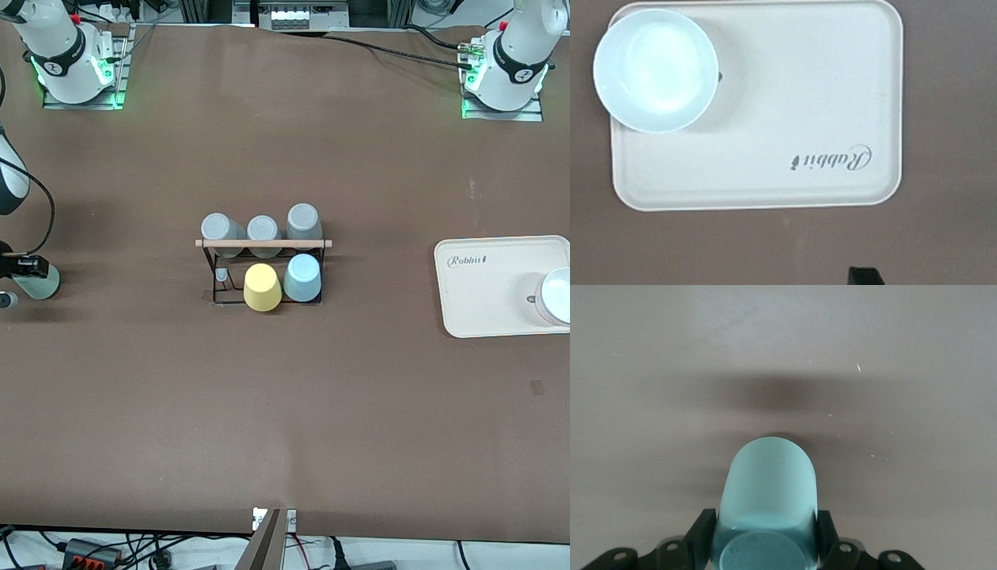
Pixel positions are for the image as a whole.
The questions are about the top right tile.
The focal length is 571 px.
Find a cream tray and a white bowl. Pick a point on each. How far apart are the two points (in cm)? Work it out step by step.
Cream tray: at (831, 75), depth ≈ 59.9 cm
White bowl: at (657, 72), depth ≈ 58.0 cm
Gap across the image ≈ 18.2 cm
Depth gap = 59.9 − 58.0 = 1.9 cm
Straight-line distance = √(gap across the image² + depth gap²) = √(18.2² + 1.9²) = 18.3 cm
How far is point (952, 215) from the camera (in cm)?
61.7
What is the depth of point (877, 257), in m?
0.619
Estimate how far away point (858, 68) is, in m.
0.599
